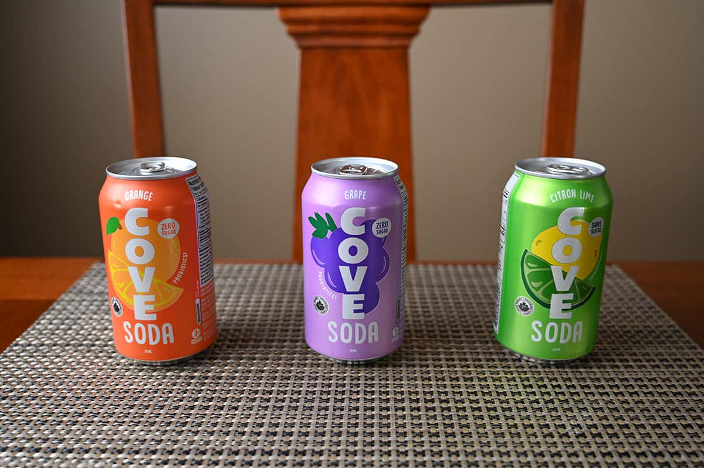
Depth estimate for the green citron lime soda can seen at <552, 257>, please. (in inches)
About 24.3 inches.
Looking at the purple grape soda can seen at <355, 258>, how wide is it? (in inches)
About 2.4 inches.
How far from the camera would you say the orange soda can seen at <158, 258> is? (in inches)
About 24.2 inches.
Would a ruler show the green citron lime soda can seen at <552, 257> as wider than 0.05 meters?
Yes.
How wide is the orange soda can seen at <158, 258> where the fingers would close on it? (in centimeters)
About 6.5 centimeters.
